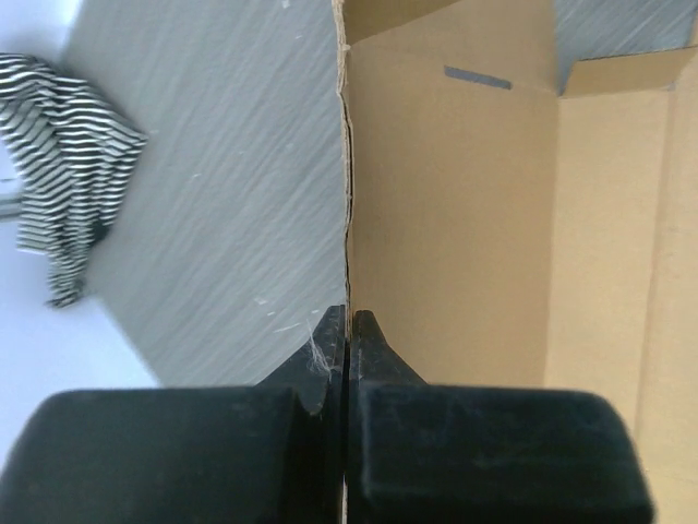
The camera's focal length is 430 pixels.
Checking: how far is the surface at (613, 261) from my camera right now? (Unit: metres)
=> 0.255 metres
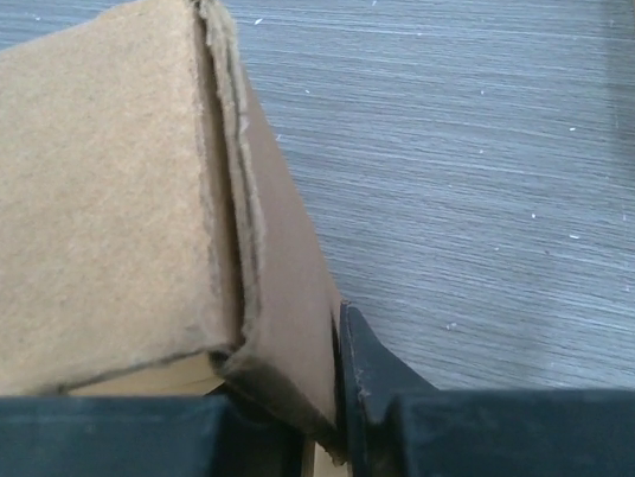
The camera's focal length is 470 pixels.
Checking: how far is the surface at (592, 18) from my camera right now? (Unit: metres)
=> 0.275 metres
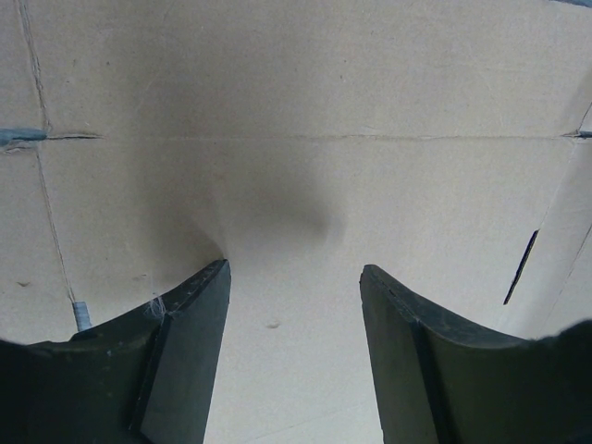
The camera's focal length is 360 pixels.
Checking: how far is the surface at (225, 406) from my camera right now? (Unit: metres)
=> 0.191 metres
